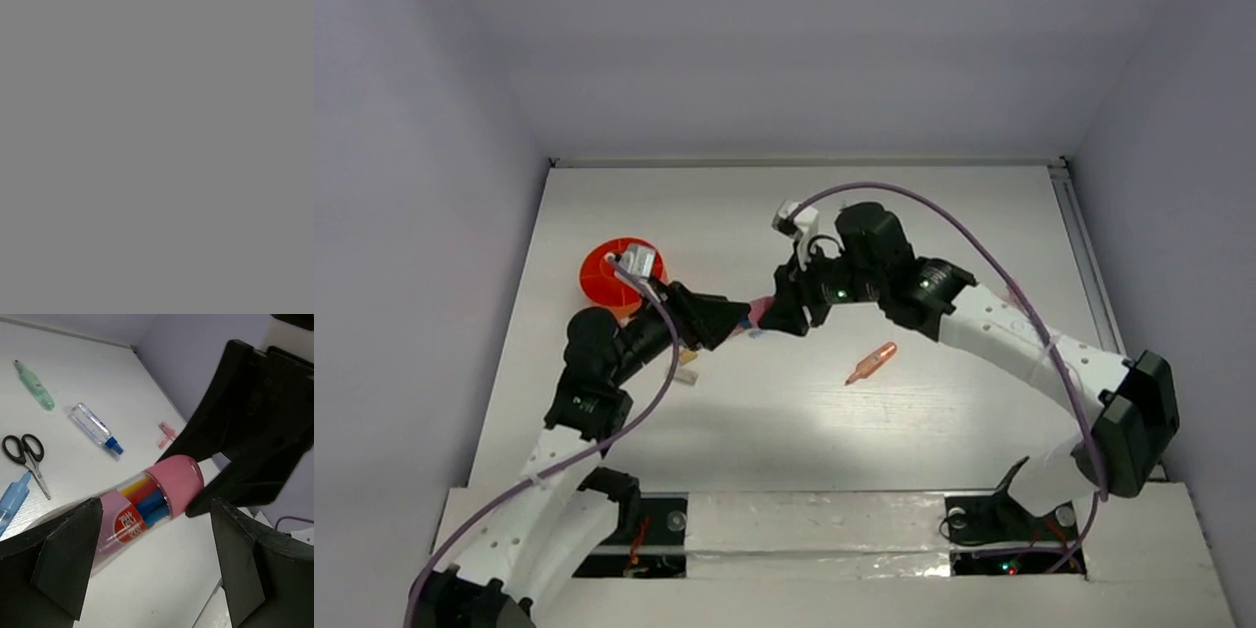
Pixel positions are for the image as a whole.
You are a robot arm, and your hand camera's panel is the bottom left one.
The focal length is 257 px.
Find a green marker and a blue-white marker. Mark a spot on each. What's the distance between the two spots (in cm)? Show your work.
Green marker: at (36, 385), depth ≈ 47.3 cm
Blue-white marker: at (6, 511), depth ≈ 32.2 cm
Difference across the image ≈ 21.6 cm
Depth difference = 47.3 − 32.2 = 15.1 cm
Straight-line distance = √(difference across the image² + depth difference²) = √(21.6² + 15.1²) = 26.4 cm
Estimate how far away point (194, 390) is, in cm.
85.3
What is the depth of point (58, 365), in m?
0.563
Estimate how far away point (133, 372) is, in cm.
78.4
